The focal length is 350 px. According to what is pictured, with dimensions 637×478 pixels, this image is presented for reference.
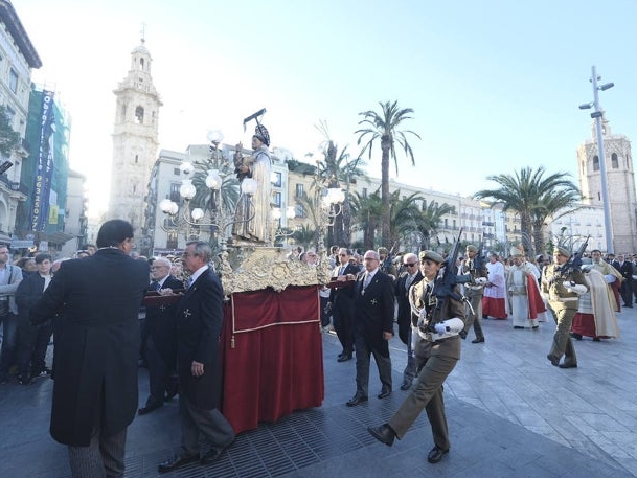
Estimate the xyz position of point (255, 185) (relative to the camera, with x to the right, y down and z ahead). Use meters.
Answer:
(-0.87, -0.74, 4.87)

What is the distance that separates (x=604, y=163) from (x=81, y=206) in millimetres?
65918

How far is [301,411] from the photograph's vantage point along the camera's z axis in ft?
15.1

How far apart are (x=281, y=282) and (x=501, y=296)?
33.4ft

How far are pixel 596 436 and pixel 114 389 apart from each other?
4.80 m

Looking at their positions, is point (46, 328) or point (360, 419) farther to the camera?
point (46, 328)

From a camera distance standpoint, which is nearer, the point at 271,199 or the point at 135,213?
the point at 271,199

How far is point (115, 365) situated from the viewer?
2634 millimetres

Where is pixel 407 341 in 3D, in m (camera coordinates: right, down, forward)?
(1.51, 1.74, 6.06)

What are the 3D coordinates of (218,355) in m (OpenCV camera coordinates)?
(-1.00, 1.15, 3.52)

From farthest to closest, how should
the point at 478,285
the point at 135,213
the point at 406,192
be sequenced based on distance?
1. the point at 406,192
2. the point at 135,213
3. the point at 478,285

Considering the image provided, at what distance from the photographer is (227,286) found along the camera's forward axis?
384 centimetres

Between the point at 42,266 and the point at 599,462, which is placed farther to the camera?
the point at 42,266

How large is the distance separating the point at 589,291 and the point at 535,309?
1.84m

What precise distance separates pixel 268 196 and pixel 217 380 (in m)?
2.65

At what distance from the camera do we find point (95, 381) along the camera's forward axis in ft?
8.41

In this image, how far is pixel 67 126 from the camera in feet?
132

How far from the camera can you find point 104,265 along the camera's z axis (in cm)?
263

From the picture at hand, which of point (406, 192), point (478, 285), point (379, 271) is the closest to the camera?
point (379, 271)

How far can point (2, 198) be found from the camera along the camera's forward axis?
89.1ft

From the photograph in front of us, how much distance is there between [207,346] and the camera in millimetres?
3384

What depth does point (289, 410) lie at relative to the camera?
14.4ft

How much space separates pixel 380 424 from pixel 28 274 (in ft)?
19.7
